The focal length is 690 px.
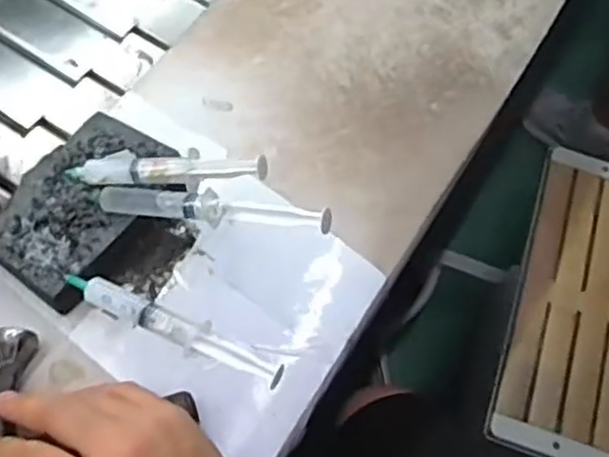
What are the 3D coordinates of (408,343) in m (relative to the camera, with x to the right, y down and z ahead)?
(0.179, 0.197, 1.201)

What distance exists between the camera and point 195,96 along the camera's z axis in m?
0.547

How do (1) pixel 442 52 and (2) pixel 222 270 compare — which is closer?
(2) pixel 222 270

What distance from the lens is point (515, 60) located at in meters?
0.602

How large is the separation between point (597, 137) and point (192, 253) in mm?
1131

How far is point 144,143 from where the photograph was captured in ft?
1.609

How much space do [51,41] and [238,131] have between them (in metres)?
0.229

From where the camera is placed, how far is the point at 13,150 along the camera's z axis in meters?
0.575

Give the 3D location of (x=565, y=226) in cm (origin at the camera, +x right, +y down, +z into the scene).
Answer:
(31.4, -0.3, 84.8)

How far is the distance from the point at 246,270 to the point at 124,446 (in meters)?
0.158

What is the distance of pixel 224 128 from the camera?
0.537m

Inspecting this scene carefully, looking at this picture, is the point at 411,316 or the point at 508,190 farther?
the point at 508,190

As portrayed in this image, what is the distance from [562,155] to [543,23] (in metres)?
0.313

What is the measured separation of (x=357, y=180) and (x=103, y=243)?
19.6 centimetres

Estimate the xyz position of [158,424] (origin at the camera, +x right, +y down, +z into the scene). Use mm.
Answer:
(-82, 109, 385)

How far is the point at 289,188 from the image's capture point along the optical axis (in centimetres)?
52.0

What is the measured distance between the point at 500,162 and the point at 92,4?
0.989 m

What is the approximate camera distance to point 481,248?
1395mm

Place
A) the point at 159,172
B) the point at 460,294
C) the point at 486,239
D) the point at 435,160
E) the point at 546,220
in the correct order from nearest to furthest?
the point at 159,172 < the point at 435,160 < the point at 546,220 < the point at 460,294 < the point at 486,239

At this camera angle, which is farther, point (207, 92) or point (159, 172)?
point (207, 92)

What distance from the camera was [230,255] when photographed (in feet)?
1.606

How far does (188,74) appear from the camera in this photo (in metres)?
0.556

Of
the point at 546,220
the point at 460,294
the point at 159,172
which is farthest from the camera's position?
the point at 460,294
